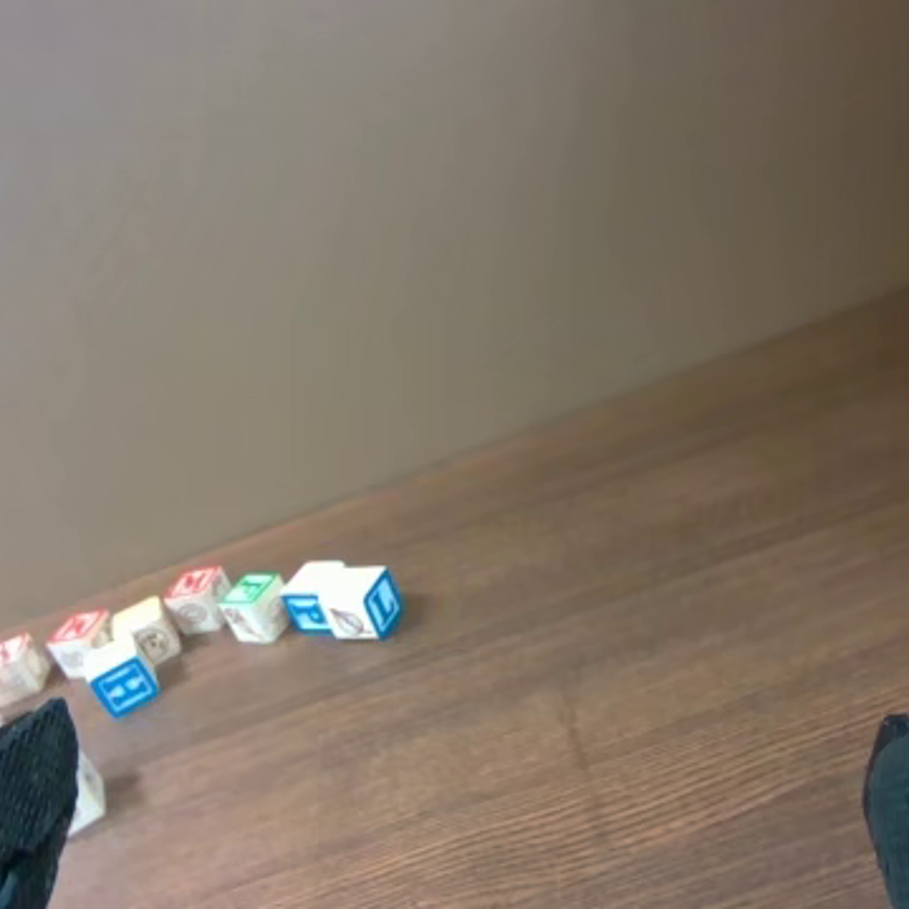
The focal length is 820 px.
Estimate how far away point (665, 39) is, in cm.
55.6
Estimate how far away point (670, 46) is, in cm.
55.9
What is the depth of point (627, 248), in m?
0.606
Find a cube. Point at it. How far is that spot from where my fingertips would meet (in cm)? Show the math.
Where the fingertips would meet: pixel (470, 752), depth ≈ 9.5 cm
Cube: pixel (253, 604), depth ≈ 48.1 cm
Ahead = object depth - fingertip depth = 48.1 - 9.5 = 38.6 cm
Right of the fingertips ≈ -12.8 cm
Down from the fingertips ≈ 5.5 cm
Distance = sqrt(ahead^2 + right^2 + down^2) = sqrt(38.6^2 + (-12.8)^2 + 5.5^2) = 41.0 cm
